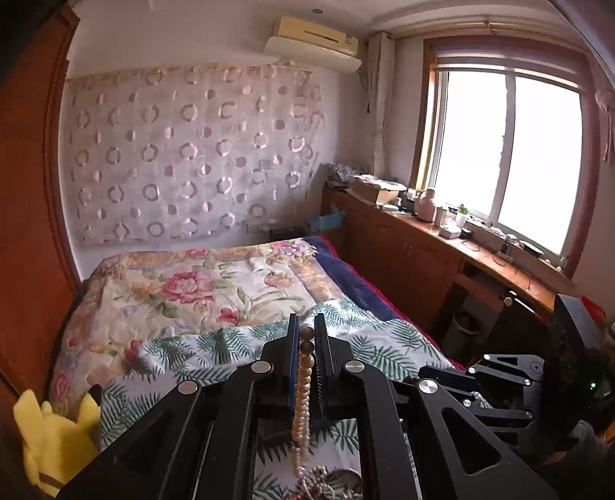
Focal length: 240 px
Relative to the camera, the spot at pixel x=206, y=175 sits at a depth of 173 centimeters.
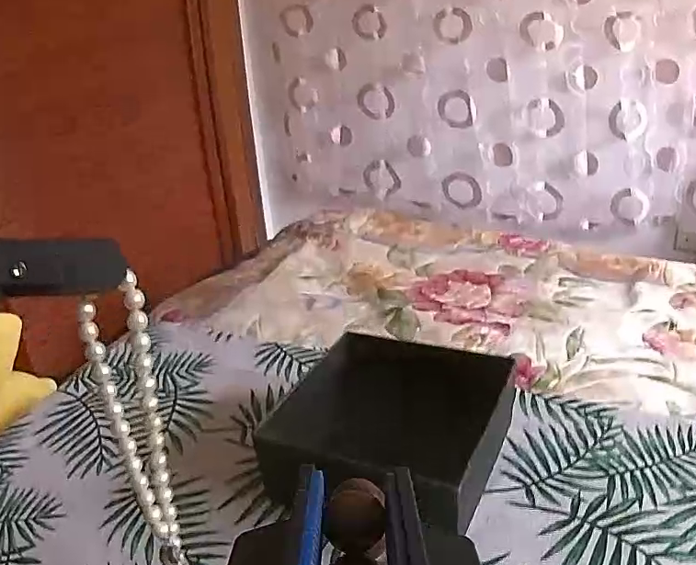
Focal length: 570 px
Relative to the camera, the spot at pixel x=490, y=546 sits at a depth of 29 centimeters.
